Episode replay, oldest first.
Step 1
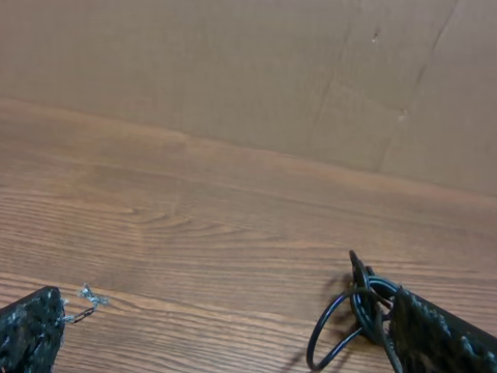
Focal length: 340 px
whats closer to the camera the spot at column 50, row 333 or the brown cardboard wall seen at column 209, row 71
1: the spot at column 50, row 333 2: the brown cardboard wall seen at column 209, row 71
1
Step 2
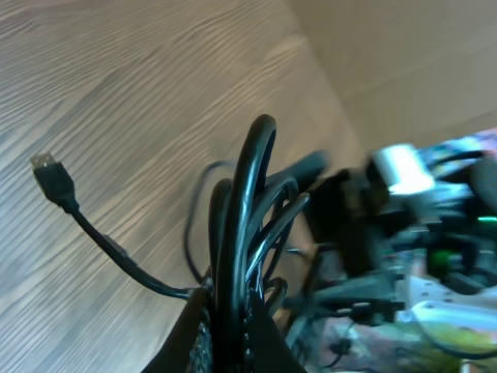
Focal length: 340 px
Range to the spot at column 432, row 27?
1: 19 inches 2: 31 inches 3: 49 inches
2
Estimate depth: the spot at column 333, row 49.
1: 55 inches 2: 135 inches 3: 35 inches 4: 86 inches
3
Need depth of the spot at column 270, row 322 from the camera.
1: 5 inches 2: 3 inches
2
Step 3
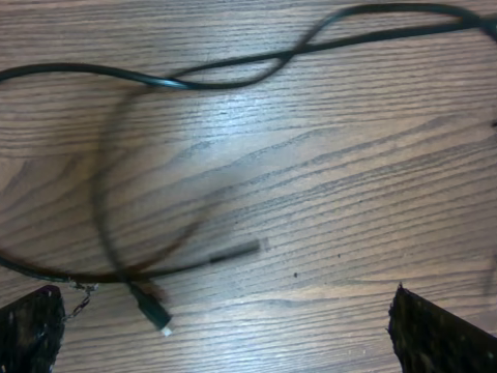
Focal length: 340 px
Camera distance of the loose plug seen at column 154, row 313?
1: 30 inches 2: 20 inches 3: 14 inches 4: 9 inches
4
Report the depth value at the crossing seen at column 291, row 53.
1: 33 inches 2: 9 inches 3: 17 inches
2
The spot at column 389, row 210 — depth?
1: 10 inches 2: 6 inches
1
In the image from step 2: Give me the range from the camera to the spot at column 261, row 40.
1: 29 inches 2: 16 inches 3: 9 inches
1
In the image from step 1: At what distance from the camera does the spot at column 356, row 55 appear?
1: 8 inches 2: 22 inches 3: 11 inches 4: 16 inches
2
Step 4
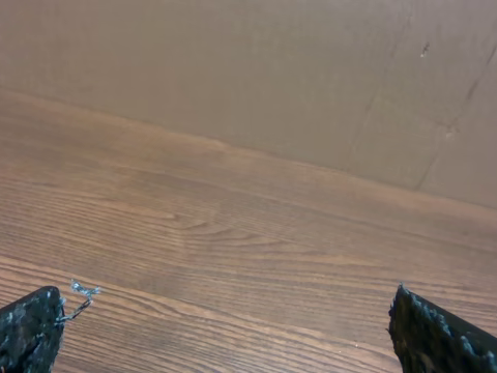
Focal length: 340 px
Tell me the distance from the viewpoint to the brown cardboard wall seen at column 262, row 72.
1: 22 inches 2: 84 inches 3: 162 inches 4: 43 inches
1
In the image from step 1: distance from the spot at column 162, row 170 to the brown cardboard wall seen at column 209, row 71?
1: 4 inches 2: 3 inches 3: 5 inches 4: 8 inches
4
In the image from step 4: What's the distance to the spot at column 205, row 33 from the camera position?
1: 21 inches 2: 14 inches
1
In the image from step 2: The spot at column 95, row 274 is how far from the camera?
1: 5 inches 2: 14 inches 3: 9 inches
2
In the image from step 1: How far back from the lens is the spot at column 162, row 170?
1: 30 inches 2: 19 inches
2
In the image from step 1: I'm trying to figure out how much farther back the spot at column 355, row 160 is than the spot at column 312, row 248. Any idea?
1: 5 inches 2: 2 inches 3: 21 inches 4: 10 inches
4
